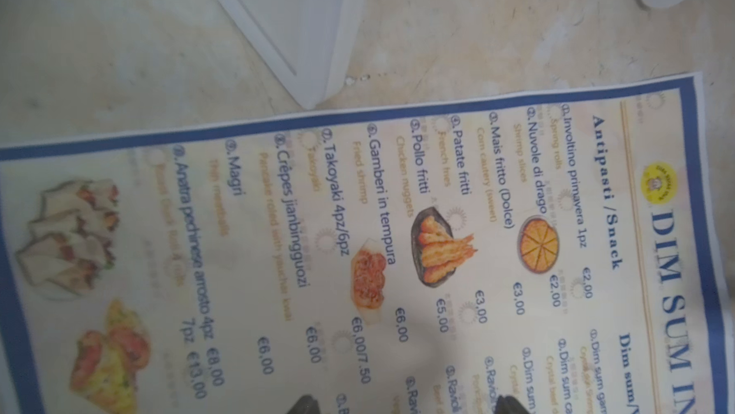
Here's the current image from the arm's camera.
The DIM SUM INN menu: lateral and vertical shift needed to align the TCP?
The move is 0.5 centimeters to the right and 3.6 centimeters up.
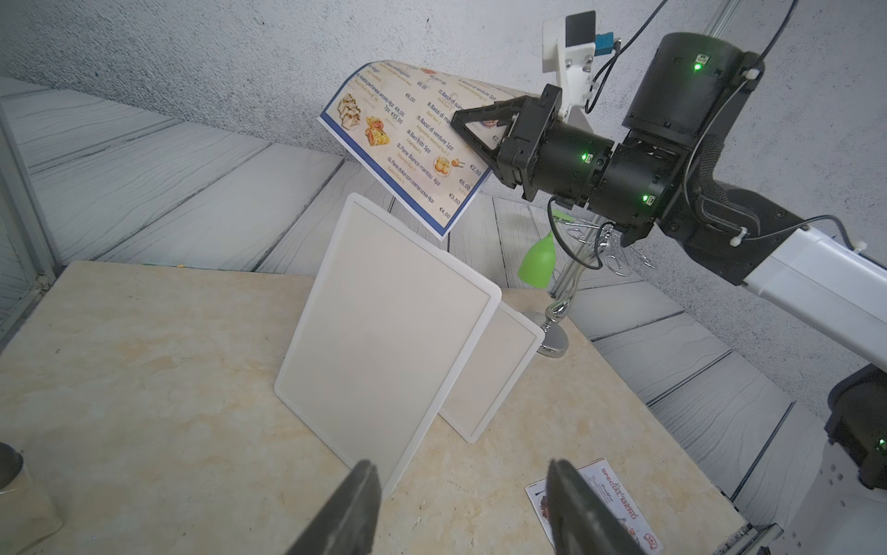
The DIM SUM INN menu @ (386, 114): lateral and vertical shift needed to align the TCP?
The move is 7.1 centimeters to the left and 9.9 centimeters up.
